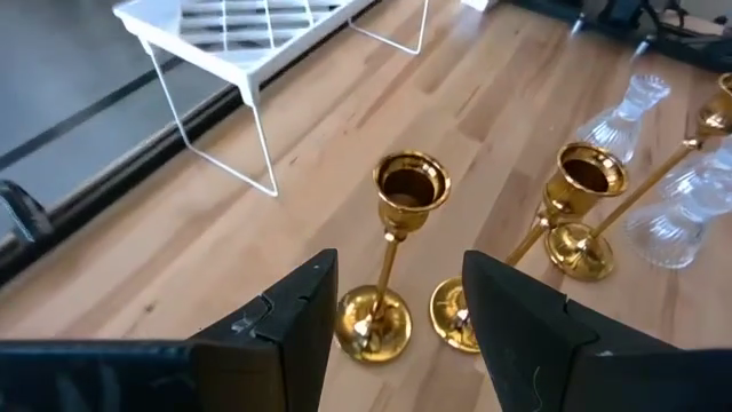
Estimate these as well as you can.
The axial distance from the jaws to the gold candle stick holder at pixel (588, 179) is 7.3 centimeters.
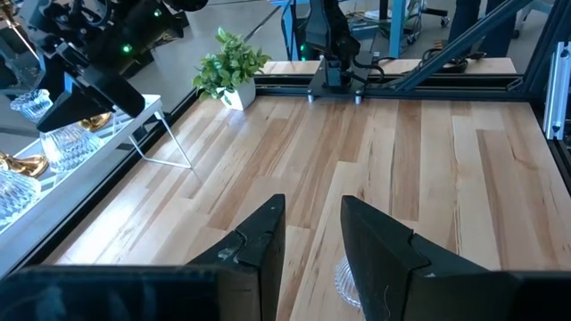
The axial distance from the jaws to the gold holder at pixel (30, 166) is 24.2 centimeters.
